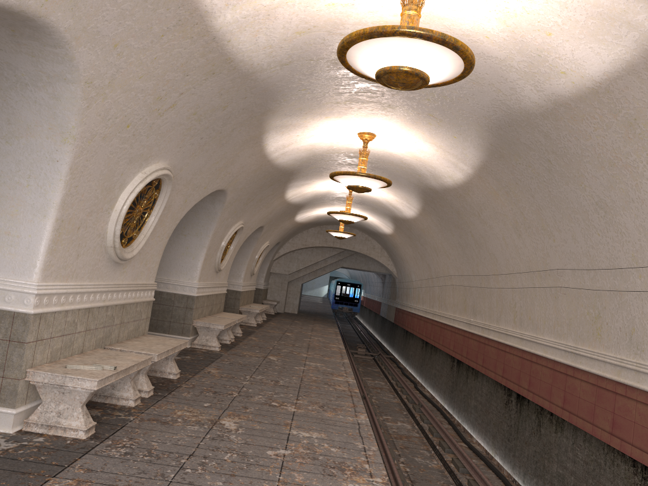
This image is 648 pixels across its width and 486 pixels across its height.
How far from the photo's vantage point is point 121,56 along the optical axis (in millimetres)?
4142

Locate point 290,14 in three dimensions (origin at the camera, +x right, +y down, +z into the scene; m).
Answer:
(-0.29, -1.97, 4.84)

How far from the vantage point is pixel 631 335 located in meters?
5.76

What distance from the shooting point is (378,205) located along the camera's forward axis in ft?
51.4

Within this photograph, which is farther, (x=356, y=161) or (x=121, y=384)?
(x=356, y=161)

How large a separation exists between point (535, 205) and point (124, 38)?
5475 millimetres

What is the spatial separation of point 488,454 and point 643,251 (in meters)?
5.68

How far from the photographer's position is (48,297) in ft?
16.0

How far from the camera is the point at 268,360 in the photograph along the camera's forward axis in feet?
34.1

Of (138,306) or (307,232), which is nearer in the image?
(138,306)

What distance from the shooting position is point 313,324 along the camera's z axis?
20.7 meters

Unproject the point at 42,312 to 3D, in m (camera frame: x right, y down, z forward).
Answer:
(-2.40, 0.59, 4.78)

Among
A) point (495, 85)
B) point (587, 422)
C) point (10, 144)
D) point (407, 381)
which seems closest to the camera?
point (10, 144)

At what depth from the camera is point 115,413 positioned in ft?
18.2

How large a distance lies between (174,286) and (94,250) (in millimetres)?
5070

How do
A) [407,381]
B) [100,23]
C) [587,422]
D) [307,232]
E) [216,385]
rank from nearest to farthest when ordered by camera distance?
[100,23] → [587,422] → [216,385] → [407,381] → [307,232]

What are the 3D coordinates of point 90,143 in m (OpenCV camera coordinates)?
(-1.93, -0.83, 4.66)

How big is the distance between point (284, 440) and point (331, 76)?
401 cm

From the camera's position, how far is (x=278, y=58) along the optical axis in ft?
18.6

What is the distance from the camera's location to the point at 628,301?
19.1ft

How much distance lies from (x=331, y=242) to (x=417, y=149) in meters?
14.4

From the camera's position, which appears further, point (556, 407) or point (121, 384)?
point (556, 407)

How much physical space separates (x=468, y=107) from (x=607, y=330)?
296cm
